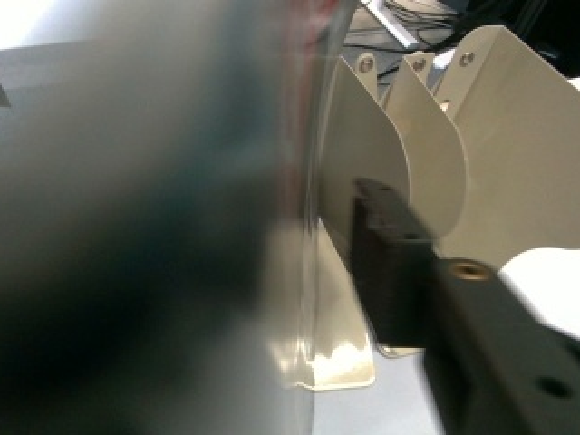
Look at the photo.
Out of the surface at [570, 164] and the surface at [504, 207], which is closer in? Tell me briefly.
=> Looks like the surface at [570, 164].
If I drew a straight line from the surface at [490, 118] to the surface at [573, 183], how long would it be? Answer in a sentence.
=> I'd say 7.3cm.
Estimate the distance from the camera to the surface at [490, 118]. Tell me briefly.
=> Depth: 26.5cm.
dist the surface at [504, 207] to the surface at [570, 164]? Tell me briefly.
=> About 5.6cm apart.
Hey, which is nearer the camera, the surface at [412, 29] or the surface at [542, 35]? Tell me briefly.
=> The surface at [542, 35], by the look of it.
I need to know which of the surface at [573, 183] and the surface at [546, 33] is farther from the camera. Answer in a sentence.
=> The surface at [546, 33] is more distant.
